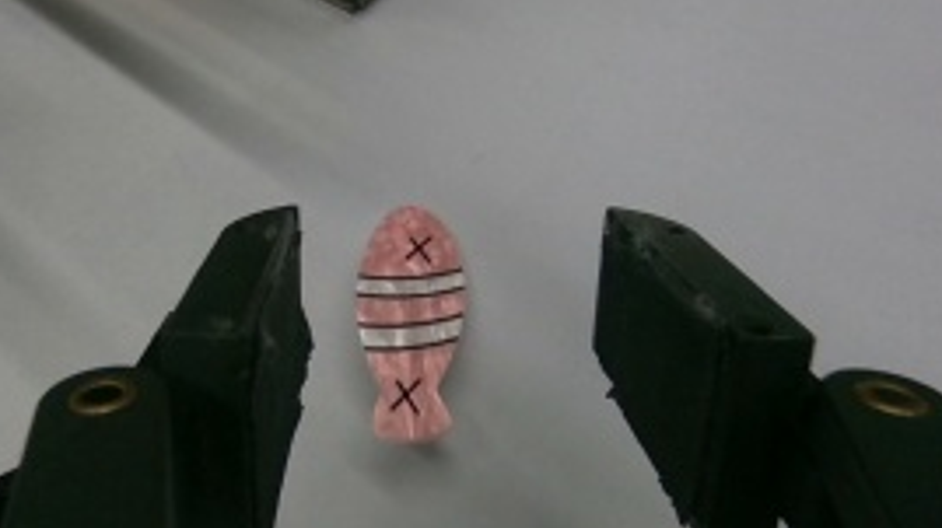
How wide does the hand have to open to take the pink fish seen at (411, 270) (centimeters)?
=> 2.1
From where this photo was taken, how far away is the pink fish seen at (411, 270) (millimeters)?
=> 161
